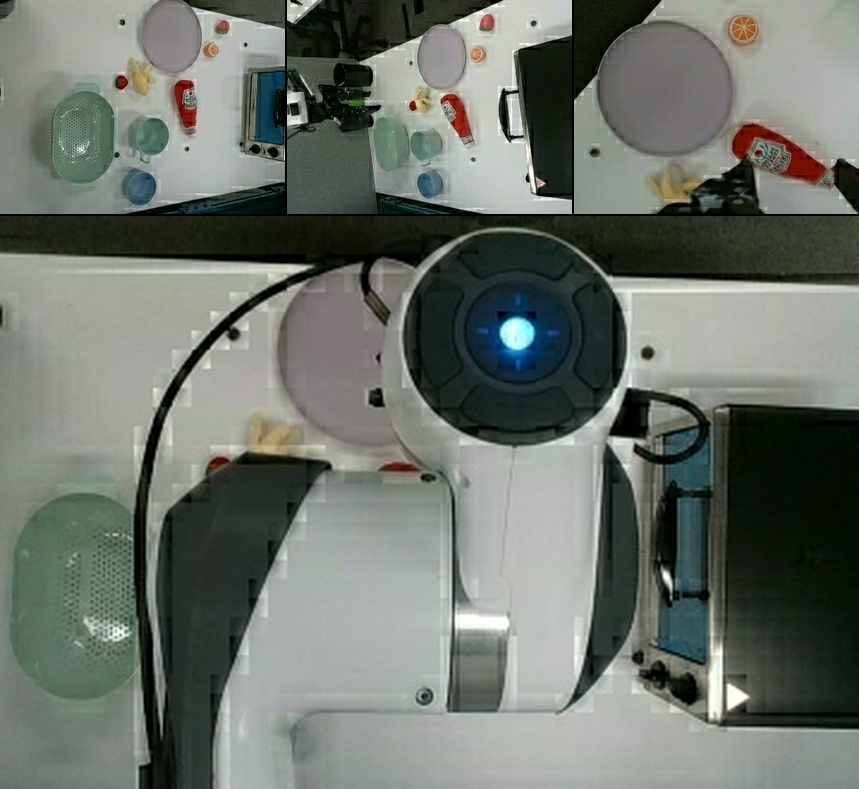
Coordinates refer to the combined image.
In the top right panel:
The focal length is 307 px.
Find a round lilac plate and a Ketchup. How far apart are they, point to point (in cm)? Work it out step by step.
Round lilac plate: at (665, 87), depth ≈ 55.7 cm
Ketchup: at (779, 159), depth ≈ 53.9 cm
Difference across the image ≈ 24.2 cm
Depth difference = 55.7 − 53.9 = 1.8 cm
Straight-line distance = √(difference across the image² + depth difference²) = √(24.2² + 1.8²) = 24.3 cm
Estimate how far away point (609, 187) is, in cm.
55.5
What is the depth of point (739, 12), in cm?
57.4
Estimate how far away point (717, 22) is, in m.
0.570
